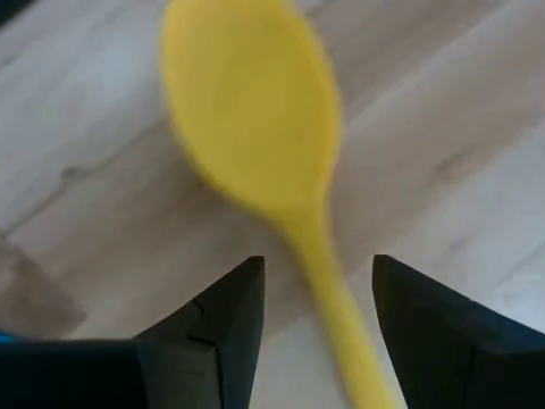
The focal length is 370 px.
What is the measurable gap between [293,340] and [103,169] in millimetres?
81

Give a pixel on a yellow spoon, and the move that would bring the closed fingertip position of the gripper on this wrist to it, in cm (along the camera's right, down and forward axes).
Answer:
[252, 114], offset (-2.0, -4.5, -0.7)

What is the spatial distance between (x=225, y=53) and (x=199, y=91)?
1.2cm

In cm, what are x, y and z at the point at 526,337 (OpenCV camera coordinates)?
(4.2, 2.2, 5.8)

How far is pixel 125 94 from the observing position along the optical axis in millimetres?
103

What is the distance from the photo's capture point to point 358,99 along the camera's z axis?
4.61 inches

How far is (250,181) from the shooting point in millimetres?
104

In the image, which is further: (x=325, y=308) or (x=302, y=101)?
(x=325, y=308)

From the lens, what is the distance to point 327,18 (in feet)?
0.363

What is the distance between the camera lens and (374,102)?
0.388 ft

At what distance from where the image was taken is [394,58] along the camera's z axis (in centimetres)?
11.7

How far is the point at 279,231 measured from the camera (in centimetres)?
11.9

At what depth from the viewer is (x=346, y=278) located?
0.416 ft

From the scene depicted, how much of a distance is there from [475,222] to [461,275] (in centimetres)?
2.1

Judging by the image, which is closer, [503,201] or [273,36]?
[273,36]

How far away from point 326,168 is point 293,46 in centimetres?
3.5

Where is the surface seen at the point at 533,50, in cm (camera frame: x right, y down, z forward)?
(9.4, -5.5, 12.7)
